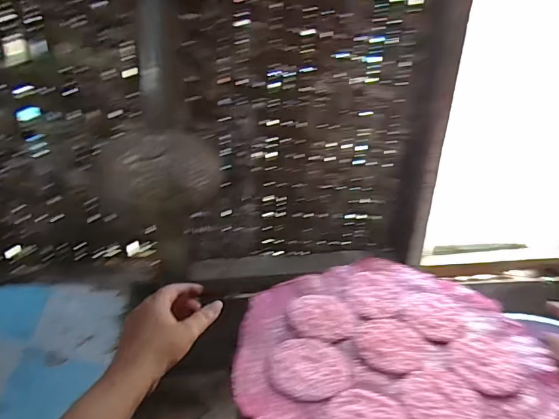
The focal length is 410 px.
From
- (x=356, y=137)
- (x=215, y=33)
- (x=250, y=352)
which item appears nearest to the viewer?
(x=250, y=352)

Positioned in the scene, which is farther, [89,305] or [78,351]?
[89,305]

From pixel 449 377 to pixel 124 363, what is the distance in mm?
324

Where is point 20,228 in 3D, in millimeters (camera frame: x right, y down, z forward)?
(-499, 38, 853)

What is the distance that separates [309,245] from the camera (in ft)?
3.202

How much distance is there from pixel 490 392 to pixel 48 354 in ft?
1.743

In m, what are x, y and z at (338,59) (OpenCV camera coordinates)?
(0.116, -0.288, 0.790)

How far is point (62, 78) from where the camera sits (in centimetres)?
70.6

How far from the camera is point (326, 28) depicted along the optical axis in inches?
29.94

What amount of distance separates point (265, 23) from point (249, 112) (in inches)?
6.37

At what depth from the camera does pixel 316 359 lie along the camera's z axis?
0.437m

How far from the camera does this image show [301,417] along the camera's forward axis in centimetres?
37.5

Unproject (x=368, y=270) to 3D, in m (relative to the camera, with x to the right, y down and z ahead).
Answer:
(0.131, 0.089, 0.586)

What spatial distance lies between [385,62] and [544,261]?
68.7cm

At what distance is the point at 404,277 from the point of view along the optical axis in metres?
0.577

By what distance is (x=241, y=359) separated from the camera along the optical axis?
420mm

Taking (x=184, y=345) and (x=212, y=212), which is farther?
(x=212, y=212)

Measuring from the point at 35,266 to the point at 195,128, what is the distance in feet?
1.421

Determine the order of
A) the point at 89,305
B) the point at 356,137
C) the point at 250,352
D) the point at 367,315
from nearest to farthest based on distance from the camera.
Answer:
the point at 250,352, the point at 367,315, the point at 89,305, the point at 356,137

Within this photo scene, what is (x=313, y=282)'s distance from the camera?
0.552 meters

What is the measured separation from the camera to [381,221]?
953 millimetres

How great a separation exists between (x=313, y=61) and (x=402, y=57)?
7.07 inches

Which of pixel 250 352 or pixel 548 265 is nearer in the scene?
pixel 250 352
